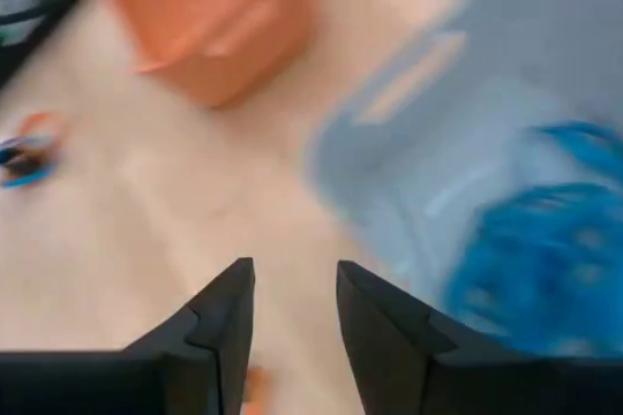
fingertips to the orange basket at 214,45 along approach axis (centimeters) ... 15.0
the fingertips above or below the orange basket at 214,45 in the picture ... below
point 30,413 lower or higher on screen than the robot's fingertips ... lower
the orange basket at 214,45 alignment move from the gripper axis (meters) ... left by 0.041 and up by 0.069
